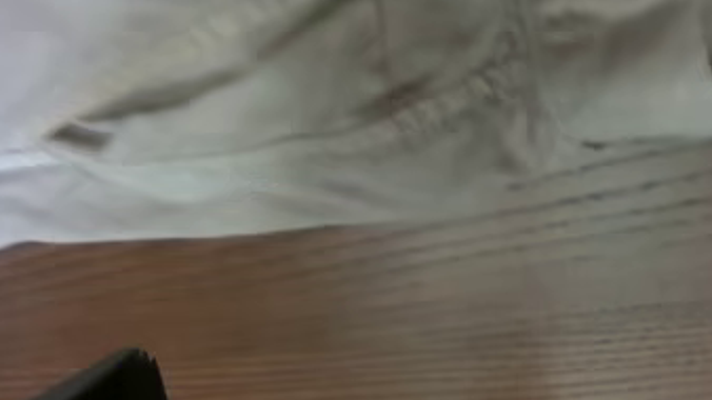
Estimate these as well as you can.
If I'm looking through this camera, how far away is the spot at (460, 232)?
[A] 22.0 centimetres
[B] 47.1 centimetres
[A] 22.0 centimetres
Report the point-to-point distance between the spot at (382, 108) and the spot at (199, 3).
[A] 10.0 centimetres
[B] 1.5 centimetres
[C] 2.8 centimetres
[D] 5.3 centimetres
[D] 5.3 centimetres
Please compare the spot at (186, 123) and the spot at (312, 253) and say which is nearer to the camera.
[A] the spot at (312, 253)
[B] the spot at (186, 123)
[B] the spot at (186, 123)
Guess how far the spot at (199, 3) is from the lens.
[A] 33.1 centimetres
[B] 17.4 centimetres
[C] 9.2 centimetres
[B] 17.4 centimetres
What is the Euclidean distance between the spot at (460, 232) and the spot at (97, 51)?
[A] 73.3 centimetres
[B] 11.7 centimetres
[C] 39.8 centimetres
[D] 21.6 centimetres
[B] 11.7 centimetres
Which sits further from the lens, the spot at (544, 127) or the spot at (97, 51)?
[A] the spot at (97, 51)
[B] the spot at (544, 127)
[A] the spot at (97, 51)
From the camera, how far is the spot at (382, 108)?
[A] 32.6 centimetres
[B] 4.9 centimetres
[C] 17.3 centimetres
[D] 9.2 centimetres
[C] 17.3 centimetres
